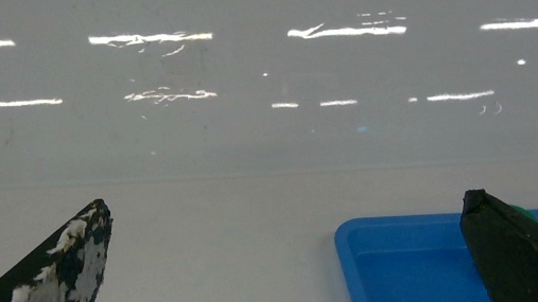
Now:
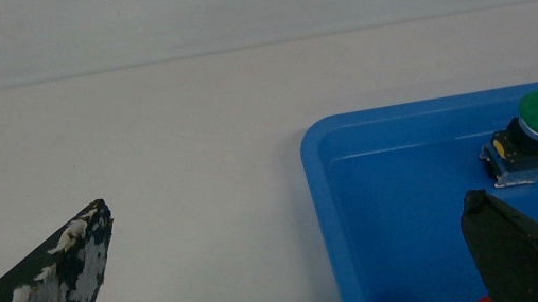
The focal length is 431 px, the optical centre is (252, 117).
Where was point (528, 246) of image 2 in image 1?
on the gripper
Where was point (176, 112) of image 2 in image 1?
[239, 212]
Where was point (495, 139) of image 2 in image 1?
hidden
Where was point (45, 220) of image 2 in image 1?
[137, 275]
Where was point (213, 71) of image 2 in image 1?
[268, 187]
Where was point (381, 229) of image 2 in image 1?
out of view
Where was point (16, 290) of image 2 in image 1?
on the gripper
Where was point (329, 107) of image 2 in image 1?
[356, 219]
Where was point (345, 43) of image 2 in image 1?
[369, 177]
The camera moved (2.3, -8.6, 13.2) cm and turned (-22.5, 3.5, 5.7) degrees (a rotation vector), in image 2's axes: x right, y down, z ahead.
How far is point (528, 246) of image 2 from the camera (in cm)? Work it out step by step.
In image 1: it moves with the camera, so can't triangulate
Estimated depth ≈ 8.2 cm
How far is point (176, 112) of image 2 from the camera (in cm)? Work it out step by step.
In image 1: (239, 212)
Lens distortion: small
With the camera's turn undone = (239, 212) rotated by (22.5, -3.5, -5.7) degrees = (213, 43)
Shift in y = 43 − 112 = -69 px
Pixels from centre = 43 − 117 = -74 px
Depth = (focal length × move down − pixels from centre × move ahead) ÷ shift = (431 × (-8.6) − (-74) × 13.2) ÷ (-69) = (-3706.6 − (-976.8)) ÷ (-69) = -2729.8 ÷ (-69) = 39.6 cm
